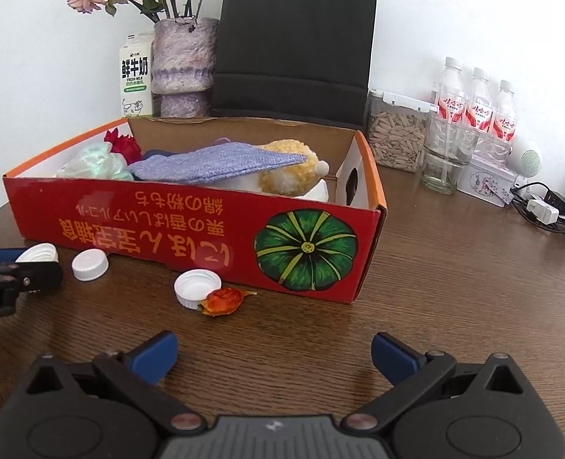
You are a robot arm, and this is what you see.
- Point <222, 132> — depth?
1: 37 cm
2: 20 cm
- 1: 37 cm
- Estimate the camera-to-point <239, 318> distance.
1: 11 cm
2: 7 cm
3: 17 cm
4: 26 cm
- 3: 17 cm
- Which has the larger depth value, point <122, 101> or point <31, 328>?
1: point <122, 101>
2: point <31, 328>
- 1: point <122, 101>
